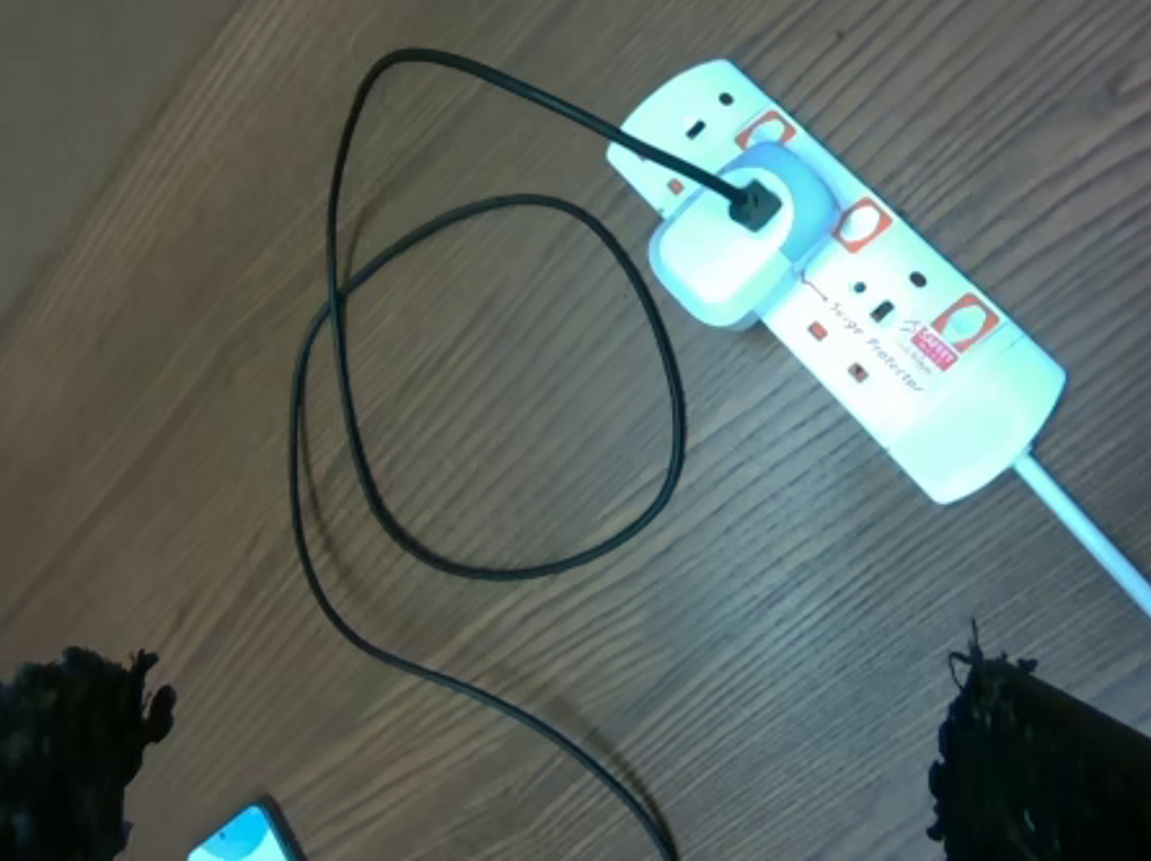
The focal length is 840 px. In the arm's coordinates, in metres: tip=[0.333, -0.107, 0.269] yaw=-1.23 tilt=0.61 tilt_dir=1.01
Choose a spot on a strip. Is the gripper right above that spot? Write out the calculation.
Strip: pixel (909, 347)
Spot straight below the gripper: (822, 501)
Offset right in the picture ≈ 0.034 m
Offset up in the picture ≈ 0.061 m
Picture right, in the arm's axes = (cos(yaw), sin(yaw)) = (cos(-1.23), sin(-1.23)) = (0.334, -0.942)
Picture up, in the arm's axes = (-sin(yaw), cos(yaw)) = (0.942, 0.334)
Move = offset right × picture right + offset up × picture up = 0.034 × (0.334, -0.942) + 0.061 × (0.942, 0.334) = (0.069, -0.012) m
Goal = tip + move = (0.333, -0.107) + (0.069, -0.012) = (0.402, -0.119) m
Distance to move = √(0.069² + (-0.012)²) = 0.070 m
Lined up (within 0.02 m)? 0.070 ≥ 0.02, so no
